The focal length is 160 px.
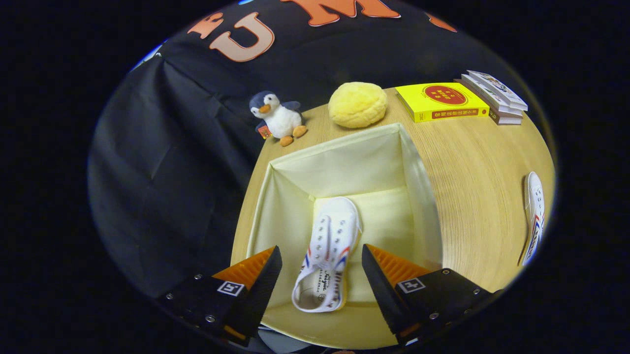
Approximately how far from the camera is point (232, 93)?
0.674 m

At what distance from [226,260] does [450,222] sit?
0.935 metres

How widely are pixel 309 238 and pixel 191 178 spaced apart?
0.738m

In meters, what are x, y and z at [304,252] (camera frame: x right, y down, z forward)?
(-0.028, 0.149, 0.275)

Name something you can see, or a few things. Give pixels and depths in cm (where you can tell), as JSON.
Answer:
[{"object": "table", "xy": [477, 187]}, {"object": "round yellow cushion", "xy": [358, 103], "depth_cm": 34.2}, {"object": "plush penguin", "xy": [277, 118], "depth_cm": 47.9}, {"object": "white canvas shoe", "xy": [329, 246]}, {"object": "cream fabric storage box", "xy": [354, 153], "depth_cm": 20.6}, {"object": "yellow book", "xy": [440, 101], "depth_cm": 29.4}]

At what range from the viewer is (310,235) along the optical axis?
0.305m

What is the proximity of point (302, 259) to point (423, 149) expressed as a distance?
0.367 metres

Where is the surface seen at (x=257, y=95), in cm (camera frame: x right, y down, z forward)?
(-19.8, -31.9, 41.2)

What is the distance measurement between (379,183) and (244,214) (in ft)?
1.346

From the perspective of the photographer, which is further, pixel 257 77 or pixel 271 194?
pixel 257 77

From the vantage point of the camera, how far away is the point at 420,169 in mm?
128

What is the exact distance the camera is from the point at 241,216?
0.468 meters

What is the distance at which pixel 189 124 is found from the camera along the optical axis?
63.5 centimetres

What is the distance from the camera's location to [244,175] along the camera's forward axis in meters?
0.929

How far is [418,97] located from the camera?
0.339 meters

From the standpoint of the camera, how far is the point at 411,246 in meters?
0.213

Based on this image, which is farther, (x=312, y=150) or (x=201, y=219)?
(x=201, y=219)

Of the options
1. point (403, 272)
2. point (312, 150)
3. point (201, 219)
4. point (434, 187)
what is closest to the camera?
point (403, 272)
